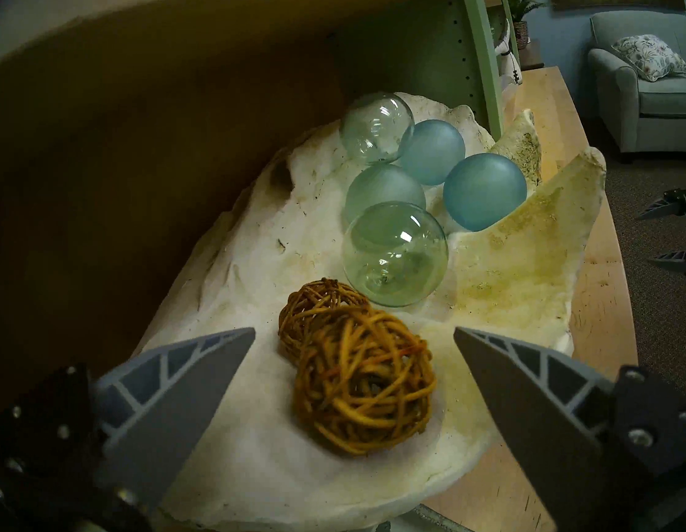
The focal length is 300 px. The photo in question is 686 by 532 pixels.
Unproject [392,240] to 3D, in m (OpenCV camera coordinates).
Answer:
(0.046, -0.023, 0.277)

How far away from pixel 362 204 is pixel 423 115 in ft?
0.781

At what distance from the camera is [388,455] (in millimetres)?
164

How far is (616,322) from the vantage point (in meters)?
0.256

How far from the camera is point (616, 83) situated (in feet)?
4.201

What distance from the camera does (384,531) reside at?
0.207 meters

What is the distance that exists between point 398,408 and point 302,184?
28.5 centimetres

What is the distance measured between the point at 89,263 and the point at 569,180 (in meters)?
0.438

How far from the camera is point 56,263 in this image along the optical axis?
0.246 metres

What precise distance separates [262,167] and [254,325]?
270 mm

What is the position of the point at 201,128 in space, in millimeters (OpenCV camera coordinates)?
(-181, -173, 357)

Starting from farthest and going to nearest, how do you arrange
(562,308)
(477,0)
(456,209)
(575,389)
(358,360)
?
(477,0), (456,209), (562,308), (358,360), (575,389)

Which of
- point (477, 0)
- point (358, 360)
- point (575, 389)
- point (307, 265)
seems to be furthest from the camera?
point (477, 0)

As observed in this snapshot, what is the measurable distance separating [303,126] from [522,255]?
1.361 ft

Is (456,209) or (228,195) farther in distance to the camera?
(228,195)

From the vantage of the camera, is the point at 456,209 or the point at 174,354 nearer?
the point at 174,354

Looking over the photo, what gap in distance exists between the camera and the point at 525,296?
24.7 centimetres

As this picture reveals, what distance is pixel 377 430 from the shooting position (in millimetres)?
151

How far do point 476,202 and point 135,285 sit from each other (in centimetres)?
37.8

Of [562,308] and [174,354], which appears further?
[562,308]

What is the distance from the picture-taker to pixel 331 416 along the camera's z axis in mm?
156

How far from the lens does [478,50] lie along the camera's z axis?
0.417 meters

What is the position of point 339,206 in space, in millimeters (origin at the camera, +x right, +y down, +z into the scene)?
(-5, -81, 407)
